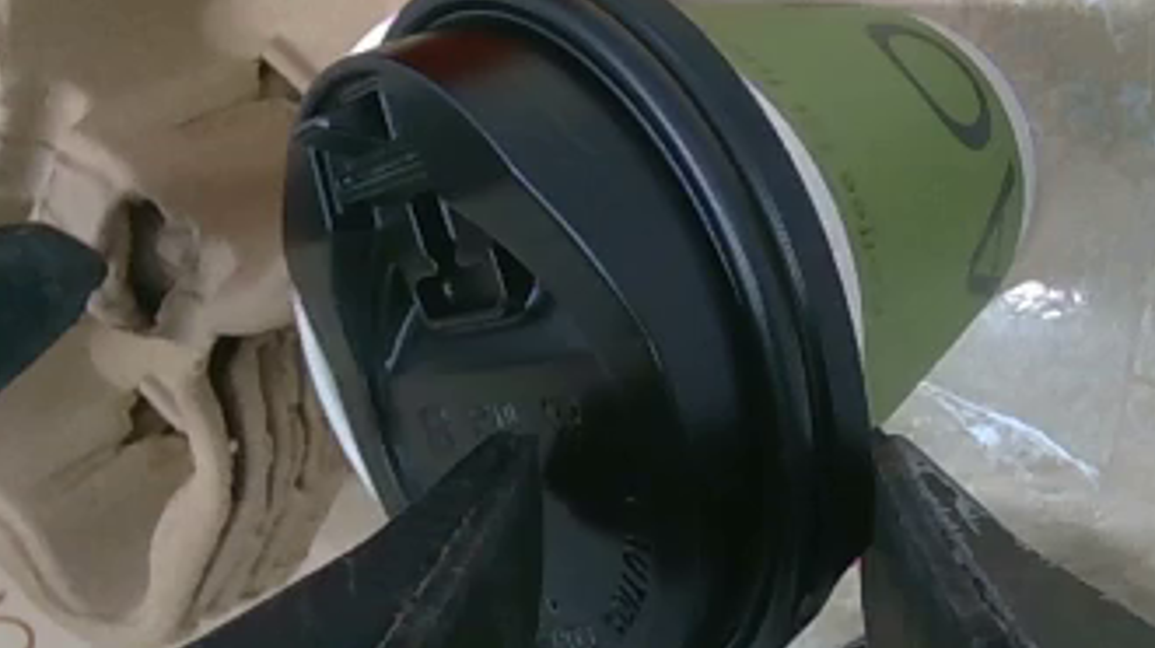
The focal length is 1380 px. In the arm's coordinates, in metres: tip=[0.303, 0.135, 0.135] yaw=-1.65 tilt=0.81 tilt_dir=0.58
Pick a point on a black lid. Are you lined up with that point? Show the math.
Black lid: pixel (575, 348)
Going straight down, the gripper lands at: (693, 463)
Error right in the image ≈ -0.007 m
Error up in the image ≈ 0.014 m
Image right, in the arm's axes = (cos(yaw), sin(yaw)) = (cos(-1.65), sin(-1.65)) = (-0.079, -0.997)
Image up, in the arm's axes = (-sin(yaw), cos(yaw)) = (0.997, -0.079)
Move = error right × image right + error up × image up = -0.007 × (-0.079, -0.997) + 0.014 × (0.997, -0.079) = (0.015, 0.006) m
New position = tip + move = (0.303, 0.135) + (0.015, 0.006) = (0.318, 0.141) m
Distance to move = √(0.015² + 0.006²) = 0.016 m
Lined up (within 0.02 m)? 0.016 < 0.02, so yes
